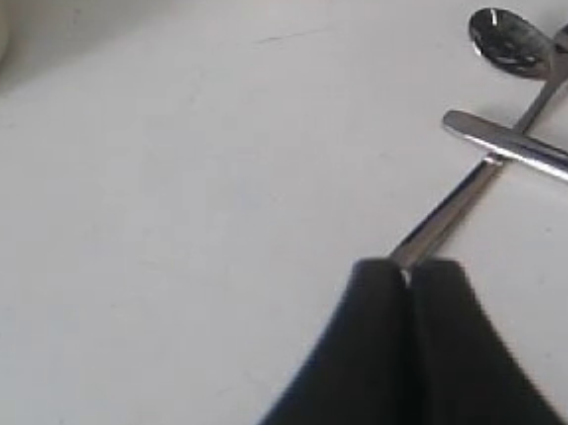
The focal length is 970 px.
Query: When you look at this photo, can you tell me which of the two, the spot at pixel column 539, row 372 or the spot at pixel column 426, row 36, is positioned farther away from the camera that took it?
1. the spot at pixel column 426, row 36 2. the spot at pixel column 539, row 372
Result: 1. the spot at pixel column 426, row 36
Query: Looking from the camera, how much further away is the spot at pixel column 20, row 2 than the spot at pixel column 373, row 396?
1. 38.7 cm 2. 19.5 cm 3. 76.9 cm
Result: 1. 38.7 cm
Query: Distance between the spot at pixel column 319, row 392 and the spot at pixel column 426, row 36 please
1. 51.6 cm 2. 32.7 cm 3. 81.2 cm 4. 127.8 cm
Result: 2. 32.7 cm
